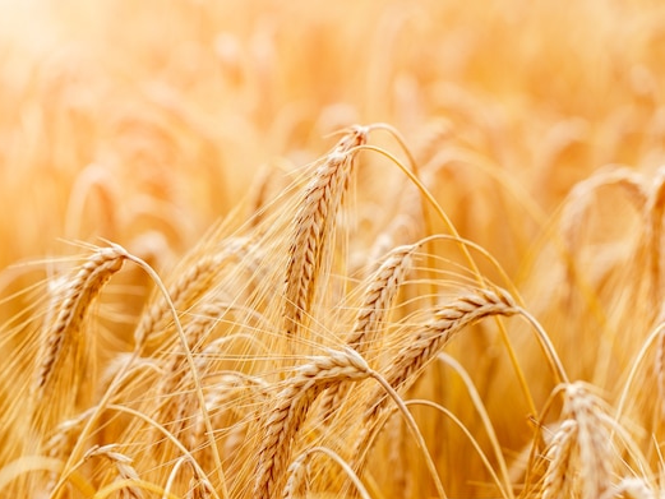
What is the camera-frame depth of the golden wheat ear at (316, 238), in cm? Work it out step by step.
Edge pixels: (355, 127), (286, 332)
Physical span parallel to the image plane ≈ 8.6 cm
Span in pixels = √((355 - 286)² + (332 - 127)²) = 216 px
Focal length ≈ 2110 px
Depth = focal length · physical span / span in pixels = 2110 · 8.6 / 216 = 84.0 cm
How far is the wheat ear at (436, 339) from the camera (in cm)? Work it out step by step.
Edge pixels: (366, 405), (512, 299)
Physical span parallel to the image plane ≈ 7.0 cm
Span in pixels = √((512 - 366)² + (405 - 299)²) = 180 px
Depth = focal length · physical span / span in pixels = 2110 · 7.0 / 180 = 82.1 cm
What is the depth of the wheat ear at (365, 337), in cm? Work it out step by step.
Edge pixels: (407, 244), (320, 418)
Physical span parallel to the image plane ≈ 7.7 cm
Span in pixels = √((407 - 320)² + (418 - 244)²) = 195 px
Depth = focal length · physical span / span in pixels = 2110 · 7.7 / 195 = 83.3 cm
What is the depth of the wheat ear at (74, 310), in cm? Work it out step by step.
Edge pixels: (122, 250), (33, 394)
Physical span parallel to the image plane ≈ 6.8 cm
Span in pixels = √((122 - 33)² + (394 - 250)²) = 169 px
Depth = focal length · physical span / span in pixels = 2110 · 6.8 / 169 = 84.9 cm
